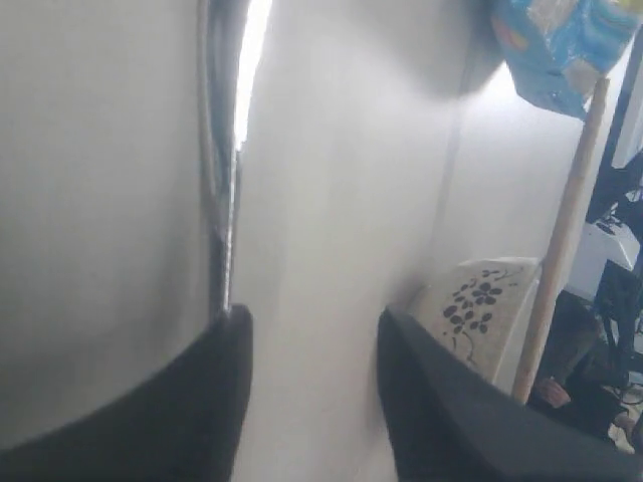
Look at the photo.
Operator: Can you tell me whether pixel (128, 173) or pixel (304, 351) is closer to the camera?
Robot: pixel (128, 173)
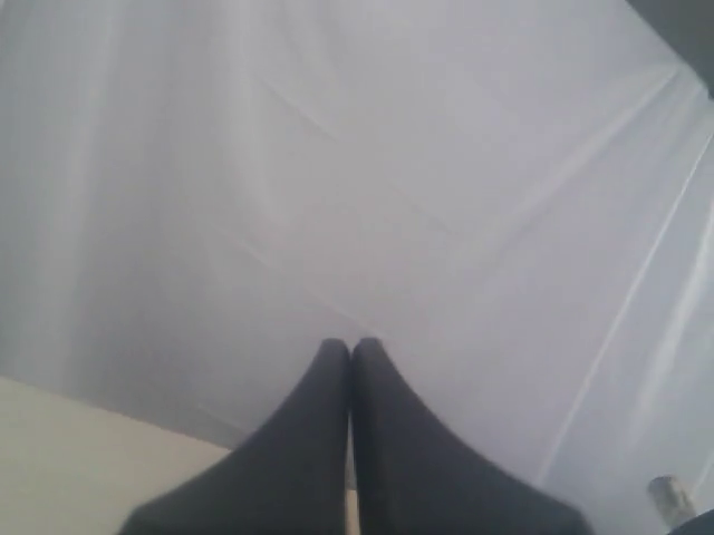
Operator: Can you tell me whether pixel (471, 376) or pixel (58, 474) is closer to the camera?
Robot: pixel (58, 474)
